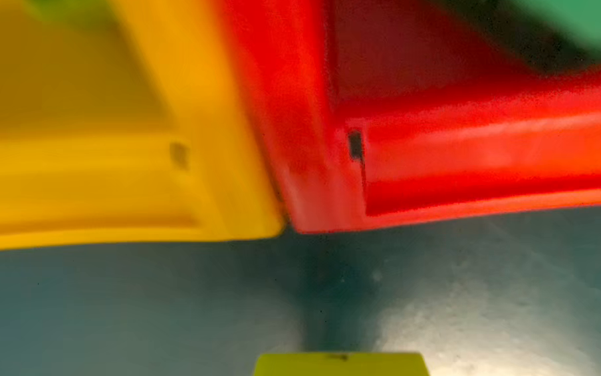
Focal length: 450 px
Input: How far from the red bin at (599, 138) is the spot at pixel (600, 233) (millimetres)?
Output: Estimated: 56 millimetres.
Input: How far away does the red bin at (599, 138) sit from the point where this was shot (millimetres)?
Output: Approximately 74 millimetres.
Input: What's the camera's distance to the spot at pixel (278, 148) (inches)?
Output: I'd say 2.7 inches.
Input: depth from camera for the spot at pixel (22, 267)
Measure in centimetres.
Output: Somewhere near 14.0 centimetres.
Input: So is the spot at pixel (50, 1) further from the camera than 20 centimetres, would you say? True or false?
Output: false
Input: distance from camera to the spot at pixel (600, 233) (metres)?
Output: That's 0.117 metres.
